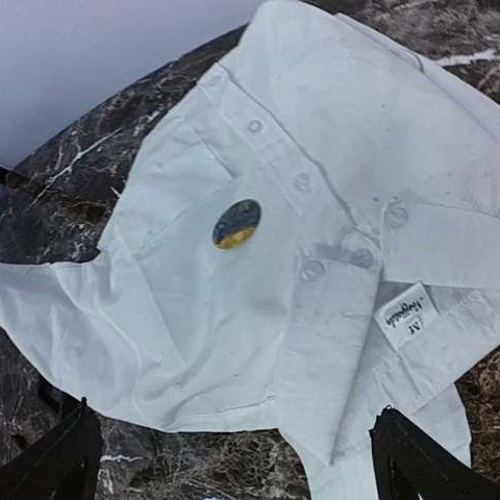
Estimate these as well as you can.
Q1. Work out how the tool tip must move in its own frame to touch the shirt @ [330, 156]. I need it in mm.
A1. 59 mm right; 48 mm up; 161 mm forward

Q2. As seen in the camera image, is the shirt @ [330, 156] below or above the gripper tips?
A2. above

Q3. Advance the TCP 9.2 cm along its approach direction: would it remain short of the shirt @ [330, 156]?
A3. yep

